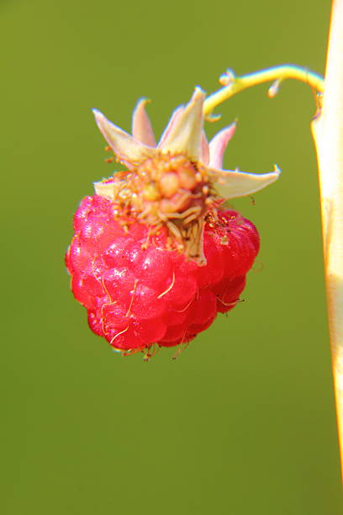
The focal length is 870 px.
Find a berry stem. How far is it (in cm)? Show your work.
Location: (259, 79)
Endpoints: (206, 98), (316, 73)
Span in the image = √((316 − 206)² + (98 − 73)²) = 113 px
Real span ≈ 1.1 cm
Distance = focal length × real span ÷ span in the image = 870 × 1.1 ÷ 113 = 8.5 cm
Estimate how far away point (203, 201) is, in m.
0.073
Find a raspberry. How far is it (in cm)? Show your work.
Location: (161, 233)
Endpoints: (134, 352), (197, 89)
Span in the image = √((197 − 134)² + (352 − 89)²) = 270 px
Real span ≈ 2.4 cm
Distance = focal length × real span ÷ span in the image = 870 × 2.4 ÷ 270 = 7.7 cm
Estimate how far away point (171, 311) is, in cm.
7.8
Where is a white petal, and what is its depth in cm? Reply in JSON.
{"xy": [187, 129], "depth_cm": 7.3}
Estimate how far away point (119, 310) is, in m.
0.079
